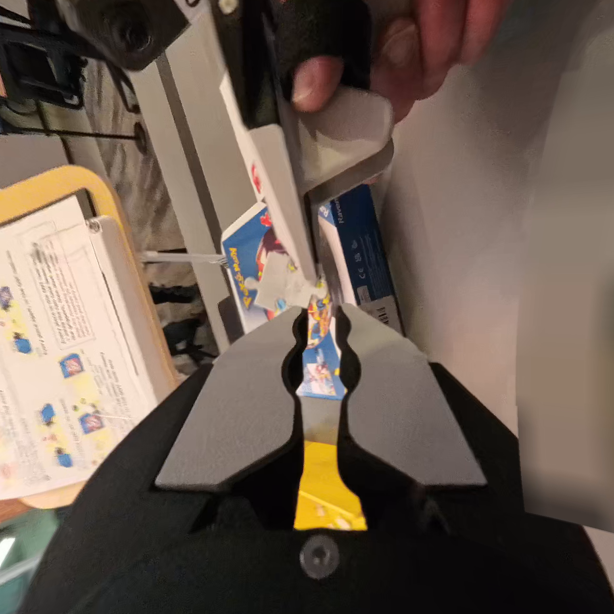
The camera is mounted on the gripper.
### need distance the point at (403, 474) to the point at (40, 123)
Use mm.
approx. 6298 mm

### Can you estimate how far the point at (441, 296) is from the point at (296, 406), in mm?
approx. 194 mm

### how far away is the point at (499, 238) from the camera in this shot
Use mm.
approx. 198 mm

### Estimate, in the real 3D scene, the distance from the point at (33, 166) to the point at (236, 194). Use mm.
approx. 5855 mm

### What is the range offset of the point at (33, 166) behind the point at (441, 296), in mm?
approx. 4522 mm

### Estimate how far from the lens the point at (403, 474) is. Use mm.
approx. 60 mm

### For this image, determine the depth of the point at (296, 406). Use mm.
approx. 78 mm

